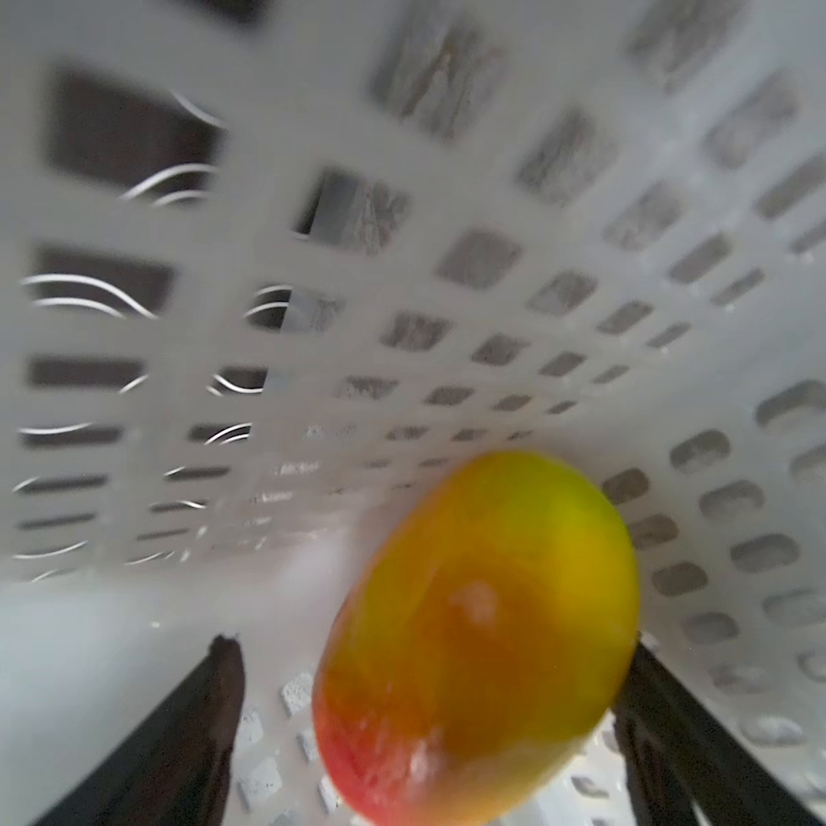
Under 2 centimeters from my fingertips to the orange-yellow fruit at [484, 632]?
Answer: no
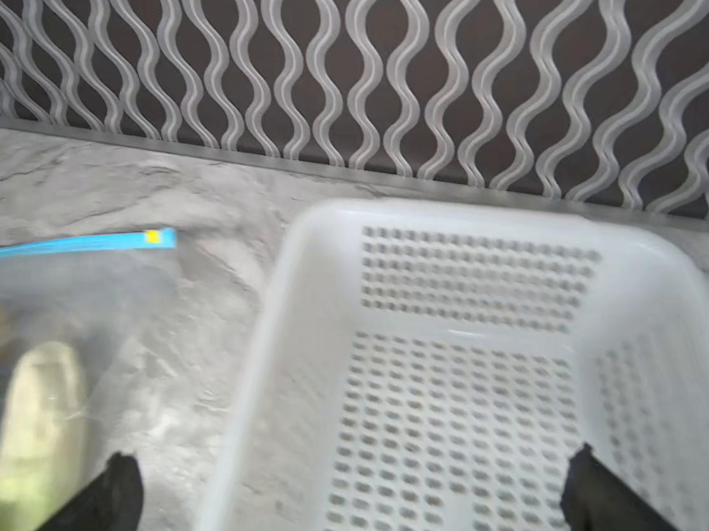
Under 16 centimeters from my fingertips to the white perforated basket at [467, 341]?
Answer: no
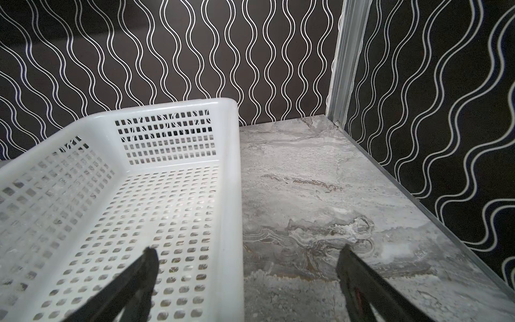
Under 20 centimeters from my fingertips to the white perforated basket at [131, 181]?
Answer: no
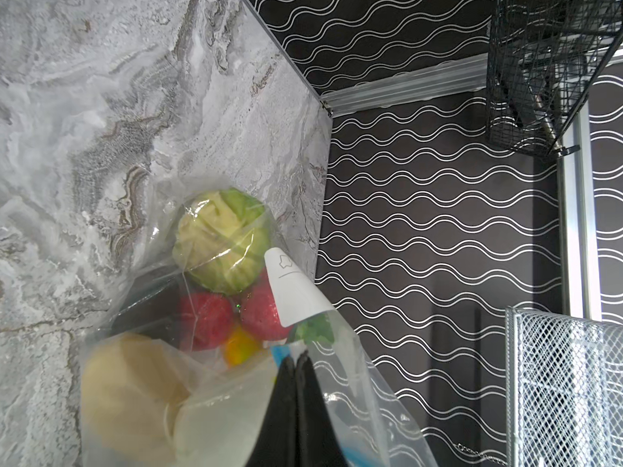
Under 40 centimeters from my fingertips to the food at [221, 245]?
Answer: yes
